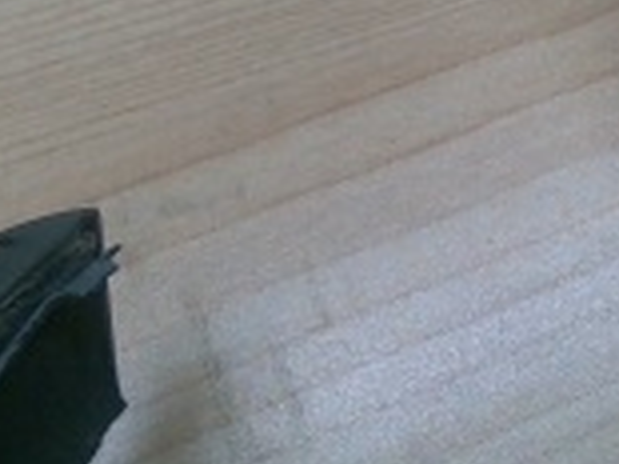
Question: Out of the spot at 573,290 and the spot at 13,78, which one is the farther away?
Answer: The spot at 13,78.

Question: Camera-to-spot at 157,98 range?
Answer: 13.4 cm.

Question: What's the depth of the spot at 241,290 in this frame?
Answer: 12.0 cm.

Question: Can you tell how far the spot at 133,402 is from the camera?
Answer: 11.5 cm.

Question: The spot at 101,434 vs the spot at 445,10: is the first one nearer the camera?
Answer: Yes.

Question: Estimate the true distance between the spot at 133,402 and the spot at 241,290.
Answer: 2.0 cm.

